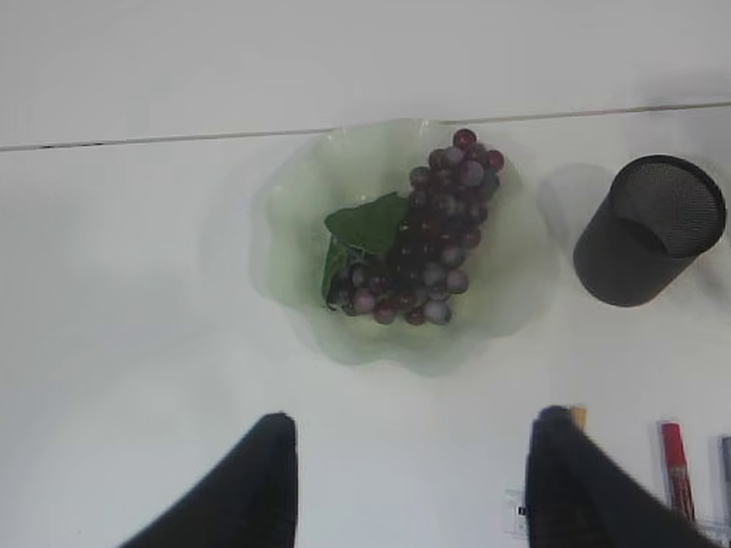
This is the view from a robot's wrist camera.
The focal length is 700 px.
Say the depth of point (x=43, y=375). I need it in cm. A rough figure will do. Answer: 55
